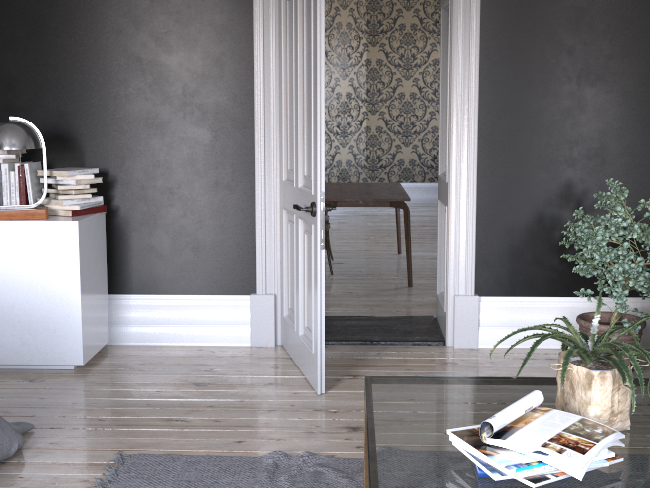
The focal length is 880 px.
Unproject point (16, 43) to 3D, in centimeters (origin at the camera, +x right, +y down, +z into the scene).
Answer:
(-194, -126, 550)

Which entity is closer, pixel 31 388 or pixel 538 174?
pixel 31 388

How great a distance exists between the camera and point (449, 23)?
550 centimetres

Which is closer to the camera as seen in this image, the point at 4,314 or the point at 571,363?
the point at 571,363

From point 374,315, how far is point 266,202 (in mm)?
1450

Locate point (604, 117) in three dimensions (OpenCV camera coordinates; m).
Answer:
(1.73, -0.79, 5.46)

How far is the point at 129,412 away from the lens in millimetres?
4445

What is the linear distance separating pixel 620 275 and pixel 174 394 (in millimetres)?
2408

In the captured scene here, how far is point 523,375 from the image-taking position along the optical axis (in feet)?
16.6

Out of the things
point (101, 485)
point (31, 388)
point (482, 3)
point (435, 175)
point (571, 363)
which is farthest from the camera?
point (435, 175)

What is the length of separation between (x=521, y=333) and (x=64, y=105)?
3239mm

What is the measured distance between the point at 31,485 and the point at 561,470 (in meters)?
2.28

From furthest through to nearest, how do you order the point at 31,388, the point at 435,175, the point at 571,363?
the point at 435,175, the point at 31,388, the point at 571,363

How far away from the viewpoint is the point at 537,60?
213 inches

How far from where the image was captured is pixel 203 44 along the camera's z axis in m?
5.47

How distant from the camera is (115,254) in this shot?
5.69 meters

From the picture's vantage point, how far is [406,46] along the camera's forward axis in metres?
14.3

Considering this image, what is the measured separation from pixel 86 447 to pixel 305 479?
106 cm

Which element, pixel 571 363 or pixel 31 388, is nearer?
pixel 571 363

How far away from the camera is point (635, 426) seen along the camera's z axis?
8.67 feet

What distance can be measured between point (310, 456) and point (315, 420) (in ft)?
1.71

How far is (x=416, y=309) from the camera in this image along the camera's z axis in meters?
6.76

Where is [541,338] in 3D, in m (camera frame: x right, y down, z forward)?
(0.63, 0.27, 2.58)
